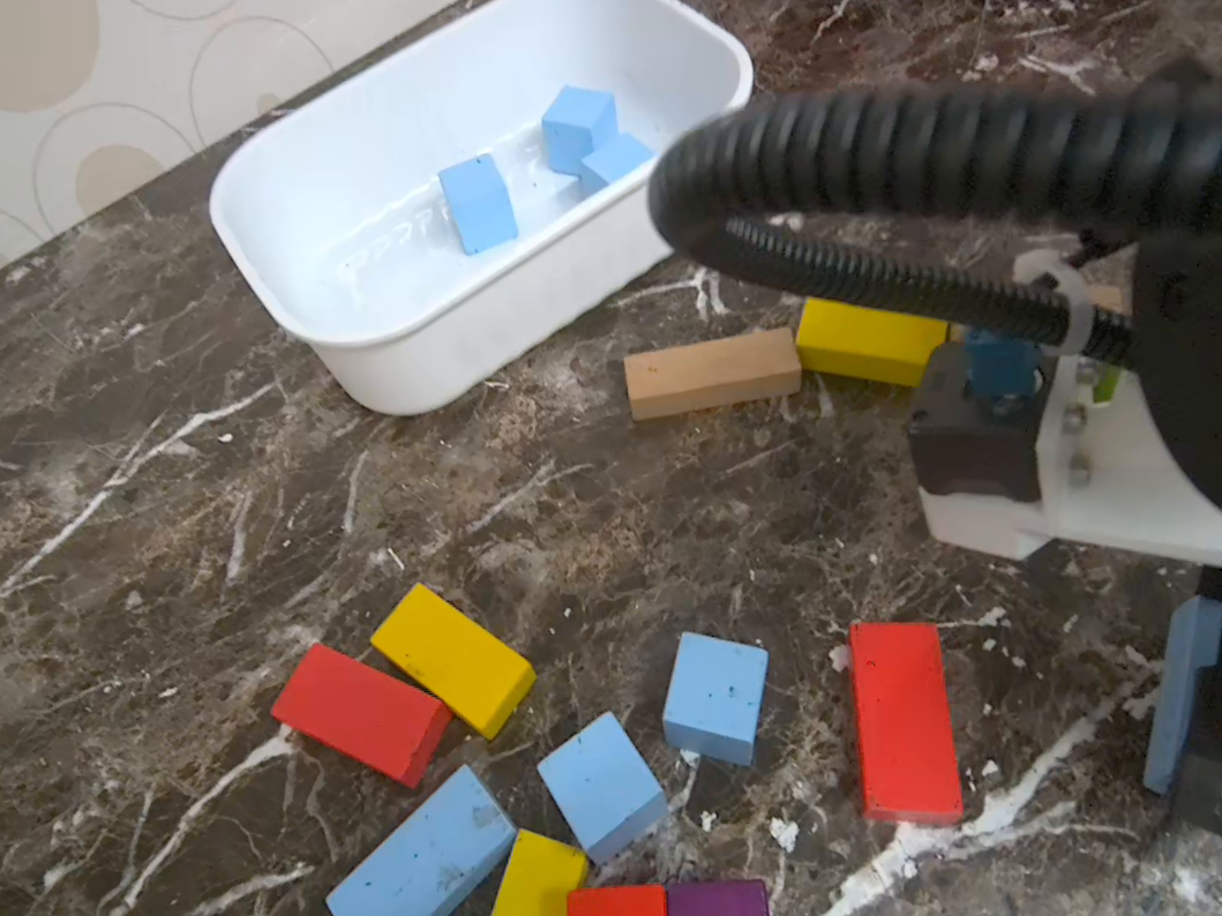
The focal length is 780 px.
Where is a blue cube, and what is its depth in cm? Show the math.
Location: (717, 687)
Edge pixels: (669, 689), (759, 708)
Size in pixels = √((759 - 669)² + (708 - 689)²) = 92 px
True size ≈ 2.9 cm
Distance = focal length × true size / size in pixels = 780 × 2.9 / 92 = 24.6 cm
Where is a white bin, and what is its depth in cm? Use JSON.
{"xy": [332, 220], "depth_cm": 42.2}
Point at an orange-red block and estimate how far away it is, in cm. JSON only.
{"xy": [340, 701], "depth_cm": 28.7}
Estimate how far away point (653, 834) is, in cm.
26.4
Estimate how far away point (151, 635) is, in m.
0.330
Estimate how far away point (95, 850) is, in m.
0.289
